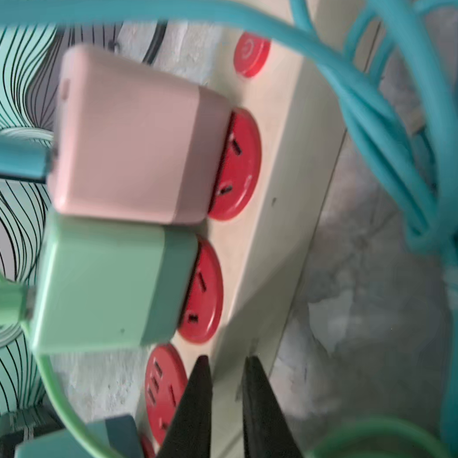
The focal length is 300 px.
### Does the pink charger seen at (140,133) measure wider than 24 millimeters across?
yes

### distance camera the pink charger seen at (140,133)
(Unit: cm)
That's 8.2 centimeters.

